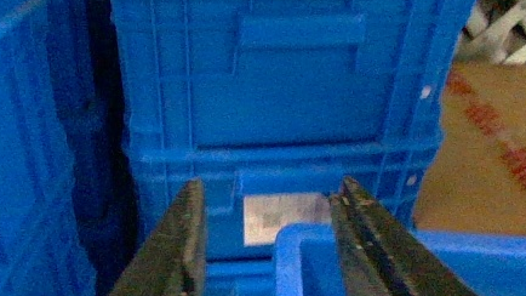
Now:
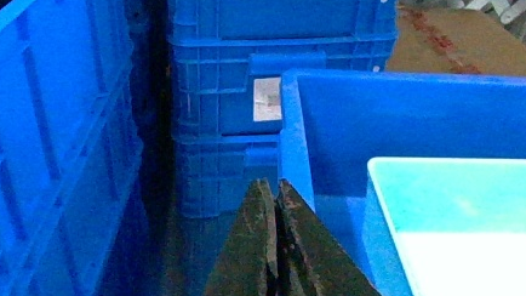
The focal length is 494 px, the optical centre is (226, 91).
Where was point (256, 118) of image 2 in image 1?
[247, 241]
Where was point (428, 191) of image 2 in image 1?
out of view
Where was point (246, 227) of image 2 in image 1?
on the gripper
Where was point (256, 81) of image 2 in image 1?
[246, 200]
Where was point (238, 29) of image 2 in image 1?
[220, 136]
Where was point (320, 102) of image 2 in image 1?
[335, 273]
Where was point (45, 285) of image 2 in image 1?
out of view
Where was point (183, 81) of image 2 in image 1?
[146, 201]
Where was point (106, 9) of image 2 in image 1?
[11, 135]
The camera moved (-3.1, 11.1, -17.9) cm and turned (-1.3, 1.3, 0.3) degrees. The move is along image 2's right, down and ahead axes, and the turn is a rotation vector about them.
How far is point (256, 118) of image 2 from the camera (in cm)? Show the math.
Same point in image 1: (247, 241)
Lens distortion: small
Corrected for the turn = (247, 241) rotated by (1.3, -1.3, -0.3) degrees = (236, 229)
Parallax in y = 229 − 118 = 111 px
Pixels from centre = 229 − 91 = 138 px
Depth = (focal length × move down − pixels from centre × move ahead) / parallax = (494 × 11.1 − 138 × (-17.9)) / 111 = (5483.4 − (-2470.2)) / 111 = 7953.6 / 111 = 71.7 cm
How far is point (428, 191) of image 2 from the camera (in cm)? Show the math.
Same point in image 1: out of view, so can't triangulate
Depth by eye ≈ 50.5 cm
